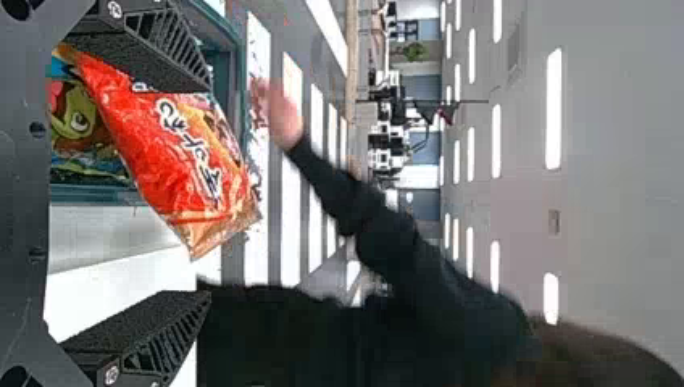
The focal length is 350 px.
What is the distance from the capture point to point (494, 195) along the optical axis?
633.8cm

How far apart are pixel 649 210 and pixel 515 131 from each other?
10.286 feet

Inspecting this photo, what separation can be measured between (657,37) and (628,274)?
1.63 m

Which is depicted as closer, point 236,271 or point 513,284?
point 236,271

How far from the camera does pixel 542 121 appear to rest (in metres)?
4.16

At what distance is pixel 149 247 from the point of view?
483 mm

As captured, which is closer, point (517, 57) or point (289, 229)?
point (289, 229)

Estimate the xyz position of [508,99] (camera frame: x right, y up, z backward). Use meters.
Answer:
(2.661, 1.483, -5.555)

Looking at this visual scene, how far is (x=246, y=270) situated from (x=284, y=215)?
866 millimetres

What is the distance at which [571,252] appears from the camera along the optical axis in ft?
10.99

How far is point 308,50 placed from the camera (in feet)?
12.94

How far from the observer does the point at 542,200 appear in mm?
4089

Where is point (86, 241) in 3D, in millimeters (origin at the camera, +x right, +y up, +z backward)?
(-290, -56, -392)

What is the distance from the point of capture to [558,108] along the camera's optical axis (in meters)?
3.70

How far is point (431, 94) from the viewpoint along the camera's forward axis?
1054.1 cm

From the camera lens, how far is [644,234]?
2.34 m

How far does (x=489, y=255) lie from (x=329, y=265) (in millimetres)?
3203

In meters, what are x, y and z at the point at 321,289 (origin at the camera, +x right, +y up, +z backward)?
(-0.274, -1.316, -4.711)

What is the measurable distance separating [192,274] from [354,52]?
21.273ft

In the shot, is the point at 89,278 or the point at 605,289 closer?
the point at 89,278

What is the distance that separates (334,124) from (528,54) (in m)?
2.85

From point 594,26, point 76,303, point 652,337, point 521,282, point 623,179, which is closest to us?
point 76,303

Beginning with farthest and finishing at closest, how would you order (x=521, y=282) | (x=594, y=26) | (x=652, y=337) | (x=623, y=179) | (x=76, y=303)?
1. (x=521, y=282)
2. (x=594, y=26)
3. (x=623, y=179)
4. (x=652, y=337)
5. (x=76, y=303)
